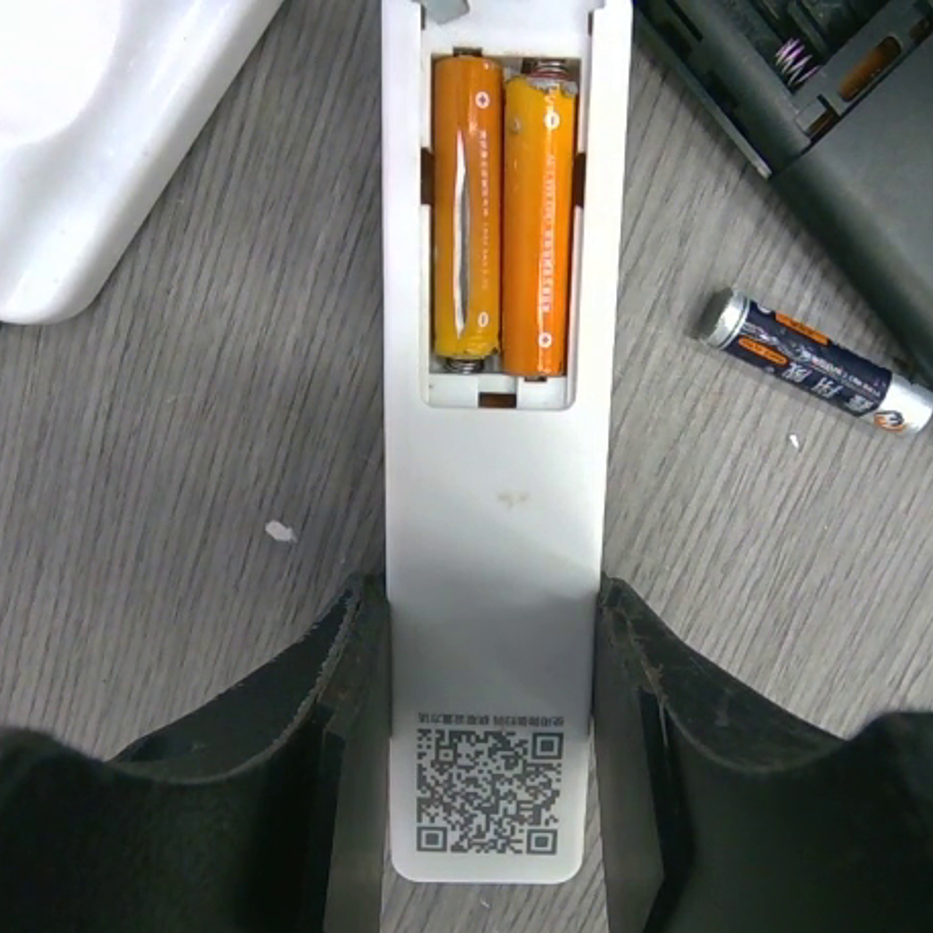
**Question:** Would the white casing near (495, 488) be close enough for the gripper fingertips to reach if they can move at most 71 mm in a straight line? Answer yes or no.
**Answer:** yes

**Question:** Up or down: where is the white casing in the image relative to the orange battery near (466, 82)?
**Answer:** down

